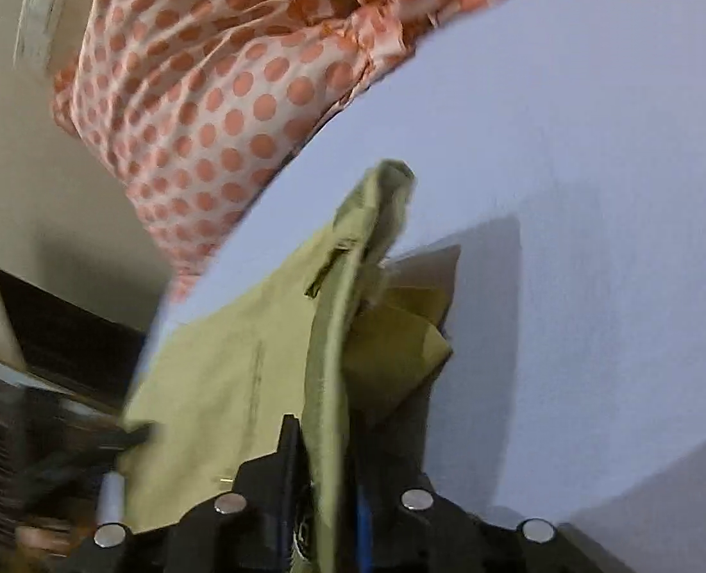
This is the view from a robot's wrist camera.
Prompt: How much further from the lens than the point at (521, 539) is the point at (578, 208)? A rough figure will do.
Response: ~5 cm

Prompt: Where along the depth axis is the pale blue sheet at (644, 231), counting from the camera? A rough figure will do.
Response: ~8 cm

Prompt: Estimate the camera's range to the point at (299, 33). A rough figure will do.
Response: ~35 cm

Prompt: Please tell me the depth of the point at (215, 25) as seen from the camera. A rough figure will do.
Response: ~36 cm

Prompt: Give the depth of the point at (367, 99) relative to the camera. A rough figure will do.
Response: ~30 cm

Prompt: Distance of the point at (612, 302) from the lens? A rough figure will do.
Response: ~9 cm

